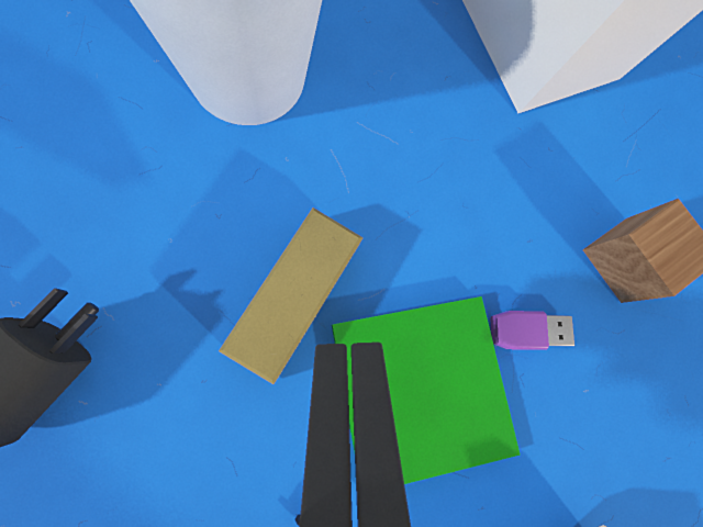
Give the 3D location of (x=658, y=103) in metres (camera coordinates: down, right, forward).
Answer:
(-0.077, 0.149, 0.201)

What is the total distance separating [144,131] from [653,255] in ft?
0.666

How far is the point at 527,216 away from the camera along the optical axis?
0.182 meters

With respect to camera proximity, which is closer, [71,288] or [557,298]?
[71,288]

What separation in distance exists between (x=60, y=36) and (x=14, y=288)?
0.105 m

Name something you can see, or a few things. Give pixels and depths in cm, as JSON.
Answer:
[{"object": "block", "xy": [291, 295], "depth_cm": 14.4}, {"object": "tile", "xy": [439, 387], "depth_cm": 15.7}, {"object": "plug", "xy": [531, 329], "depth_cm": 16.3}]

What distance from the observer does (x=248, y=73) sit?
134 millimetres

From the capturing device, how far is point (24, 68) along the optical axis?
16.8cm

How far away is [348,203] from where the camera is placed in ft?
0.568

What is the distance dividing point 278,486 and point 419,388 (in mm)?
62

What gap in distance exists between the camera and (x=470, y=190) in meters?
0.181

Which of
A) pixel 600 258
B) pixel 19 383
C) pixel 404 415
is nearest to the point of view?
pixel 19 383

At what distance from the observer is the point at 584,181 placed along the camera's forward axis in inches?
7.41

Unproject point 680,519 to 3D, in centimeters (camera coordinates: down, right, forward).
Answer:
(10.1, 13.0, 16.4)

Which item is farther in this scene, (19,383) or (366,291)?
(366,291)

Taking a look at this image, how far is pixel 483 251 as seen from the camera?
17.6 cm

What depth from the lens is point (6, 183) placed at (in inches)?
6.25

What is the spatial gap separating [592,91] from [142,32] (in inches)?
8.10
